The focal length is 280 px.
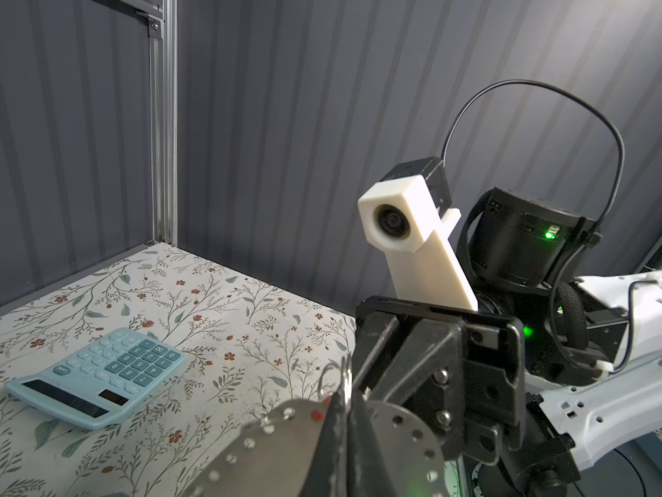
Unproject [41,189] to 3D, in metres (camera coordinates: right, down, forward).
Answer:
(-0.466, -0.089, 0.477)

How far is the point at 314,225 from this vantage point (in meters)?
0.64

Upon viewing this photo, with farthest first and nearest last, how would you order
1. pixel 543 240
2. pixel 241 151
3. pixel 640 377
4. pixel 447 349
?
pixel 241 151 → pixel 640 377 → pixel 543 240 → pixel 447 349

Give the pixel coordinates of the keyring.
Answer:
(329, 380)

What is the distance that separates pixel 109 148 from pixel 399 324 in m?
0.65

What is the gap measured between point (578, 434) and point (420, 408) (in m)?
0.28

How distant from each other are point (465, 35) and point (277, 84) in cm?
34.4

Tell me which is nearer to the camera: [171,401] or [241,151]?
[171,401]

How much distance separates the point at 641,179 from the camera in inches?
17.69

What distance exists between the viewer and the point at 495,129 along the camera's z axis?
48.0 cm

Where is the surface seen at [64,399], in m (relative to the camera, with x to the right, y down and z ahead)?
(-0.298, 0.159, 0.330)

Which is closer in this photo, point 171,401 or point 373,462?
point 373,462

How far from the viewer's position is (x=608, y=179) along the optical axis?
1.515ft

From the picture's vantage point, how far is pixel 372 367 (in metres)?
0.15

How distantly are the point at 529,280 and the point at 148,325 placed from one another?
54.5 cm

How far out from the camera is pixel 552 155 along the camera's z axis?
0.47 metres

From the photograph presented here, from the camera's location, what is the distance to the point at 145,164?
0.65 m

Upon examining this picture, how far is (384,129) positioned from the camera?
0.53 metres
